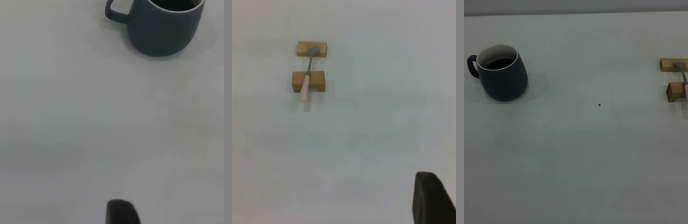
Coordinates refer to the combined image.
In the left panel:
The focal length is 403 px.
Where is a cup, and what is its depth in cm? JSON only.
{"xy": [164, 19], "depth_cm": 50.4}
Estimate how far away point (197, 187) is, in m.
0.486
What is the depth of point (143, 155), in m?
0.503
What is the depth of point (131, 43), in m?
0.579
